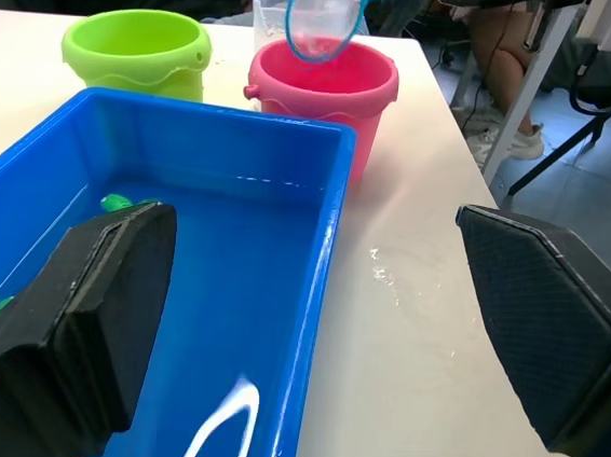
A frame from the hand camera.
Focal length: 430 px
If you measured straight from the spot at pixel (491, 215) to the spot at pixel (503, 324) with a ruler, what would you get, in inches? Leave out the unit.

0.9

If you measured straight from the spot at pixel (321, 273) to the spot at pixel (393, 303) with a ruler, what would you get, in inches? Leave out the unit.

3.8

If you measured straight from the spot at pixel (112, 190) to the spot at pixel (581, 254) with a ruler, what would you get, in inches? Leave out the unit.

12.4

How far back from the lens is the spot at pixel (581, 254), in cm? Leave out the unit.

6.9

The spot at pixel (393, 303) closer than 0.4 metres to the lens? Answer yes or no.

yes

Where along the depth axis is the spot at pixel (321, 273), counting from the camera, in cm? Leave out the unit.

19.3

